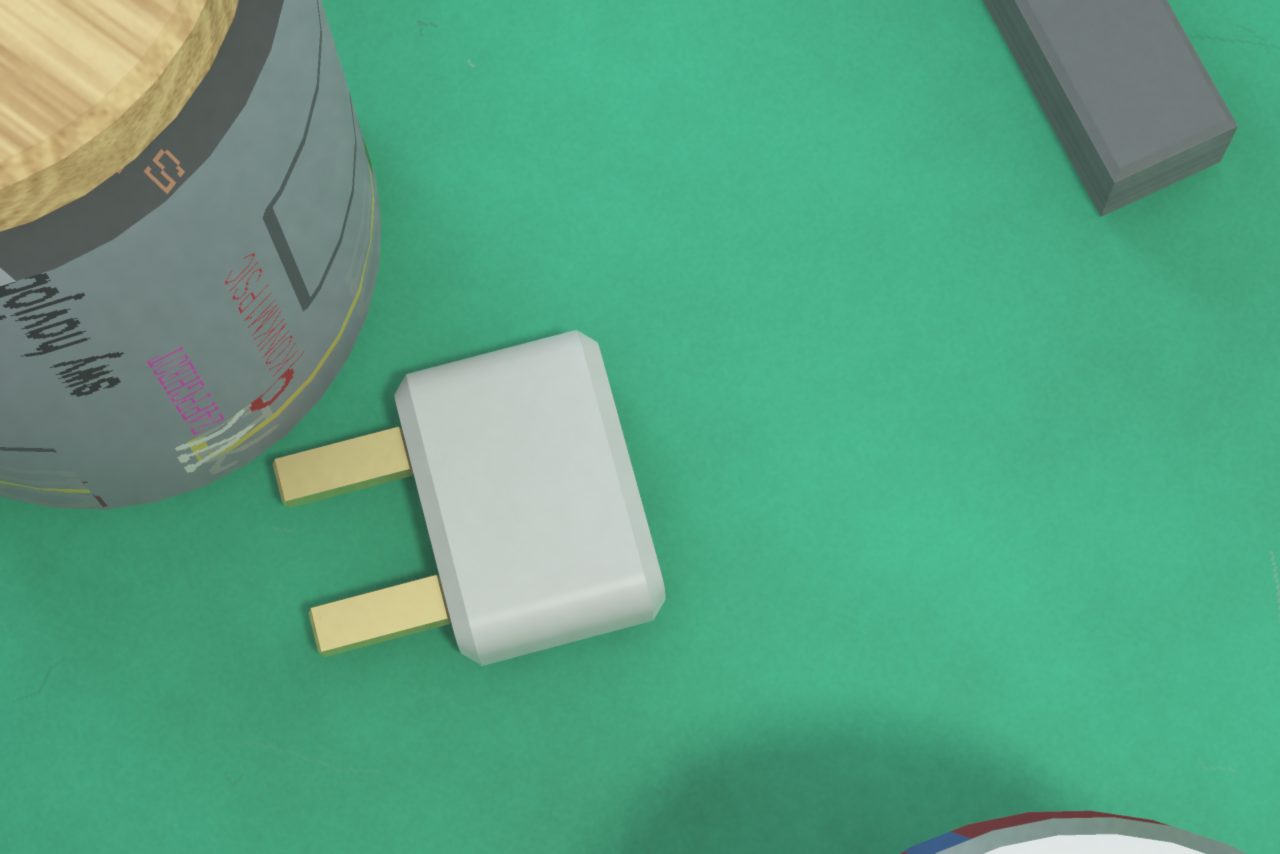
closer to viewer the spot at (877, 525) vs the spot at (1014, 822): spot at (1014, 822)
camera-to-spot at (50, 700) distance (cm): 41.2
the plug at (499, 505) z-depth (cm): 40.2
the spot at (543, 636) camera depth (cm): 40.0
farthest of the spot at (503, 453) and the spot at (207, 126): spot at (503, 453)
